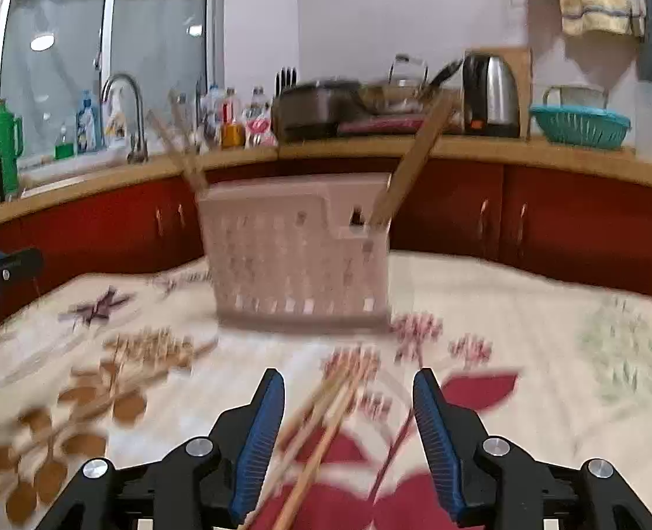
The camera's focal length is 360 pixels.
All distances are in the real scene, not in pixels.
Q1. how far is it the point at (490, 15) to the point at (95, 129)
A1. 1.540 m.

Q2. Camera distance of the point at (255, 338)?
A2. 0.359 m.

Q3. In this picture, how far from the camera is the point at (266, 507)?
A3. 0.170 m.

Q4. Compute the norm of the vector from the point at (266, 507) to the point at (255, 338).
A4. 0.203 m.

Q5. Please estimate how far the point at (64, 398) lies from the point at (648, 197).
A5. 0.837 m.

